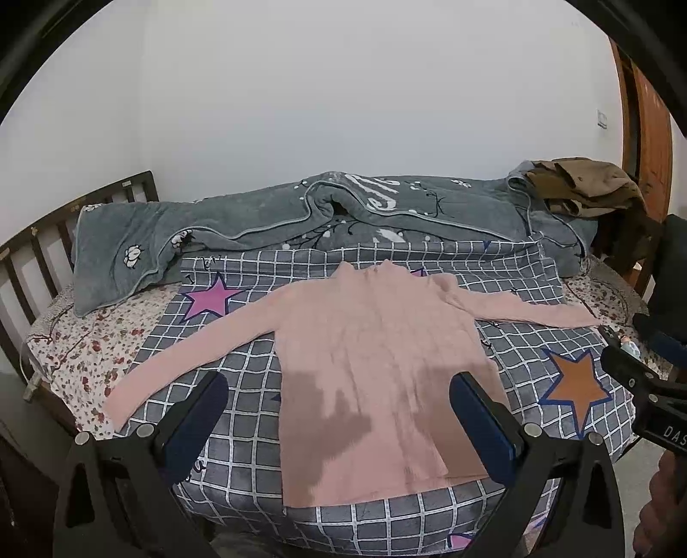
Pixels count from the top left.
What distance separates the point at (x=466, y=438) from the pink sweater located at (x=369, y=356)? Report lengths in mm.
Straight line: 194 mm.

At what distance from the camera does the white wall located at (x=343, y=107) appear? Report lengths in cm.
Looks like 79.7 cm.

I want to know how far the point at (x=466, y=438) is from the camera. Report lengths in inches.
That's 11.1 in.

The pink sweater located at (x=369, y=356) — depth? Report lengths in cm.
40.5 cm or so.

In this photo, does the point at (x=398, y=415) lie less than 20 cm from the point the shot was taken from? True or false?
False.

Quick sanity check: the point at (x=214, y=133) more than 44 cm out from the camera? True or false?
True.

